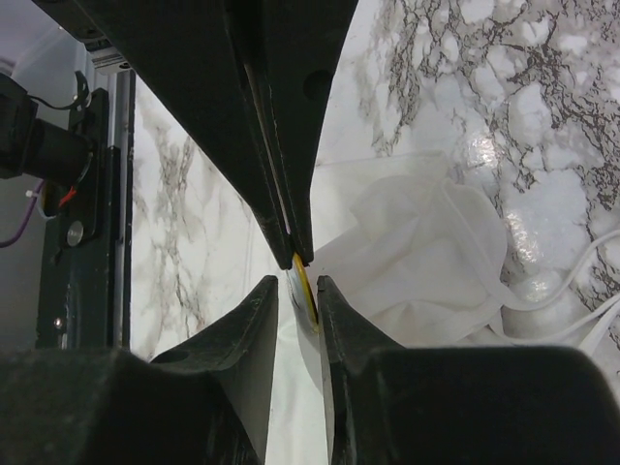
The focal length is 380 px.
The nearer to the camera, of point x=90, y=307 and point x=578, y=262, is point x=578, y=262.
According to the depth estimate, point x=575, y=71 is 22 cm from the camera.
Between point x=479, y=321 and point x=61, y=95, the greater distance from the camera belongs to point x=61, y=95.
